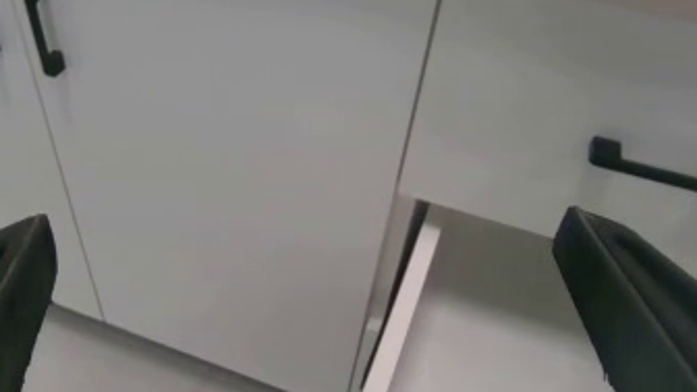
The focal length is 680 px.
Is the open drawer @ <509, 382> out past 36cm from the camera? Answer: yes
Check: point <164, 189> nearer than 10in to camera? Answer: no
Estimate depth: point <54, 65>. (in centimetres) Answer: about 63.4cm
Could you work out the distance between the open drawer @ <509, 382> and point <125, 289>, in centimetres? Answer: about 50.8cm
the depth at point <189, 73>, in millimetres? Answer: about 614mm
